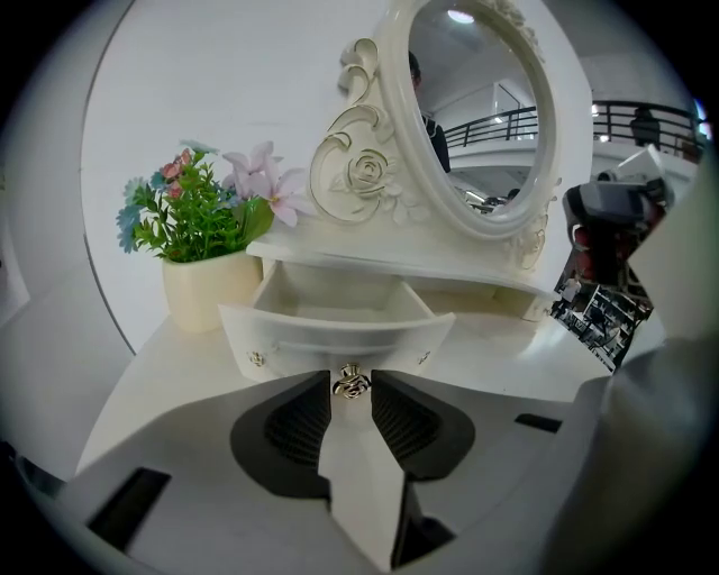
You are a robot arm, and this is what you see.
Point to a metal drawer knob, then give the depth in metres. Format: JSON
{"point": [353, 381], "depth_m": 0.105}
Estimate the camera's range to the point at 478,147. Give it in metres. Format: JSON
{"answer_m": 2.389}
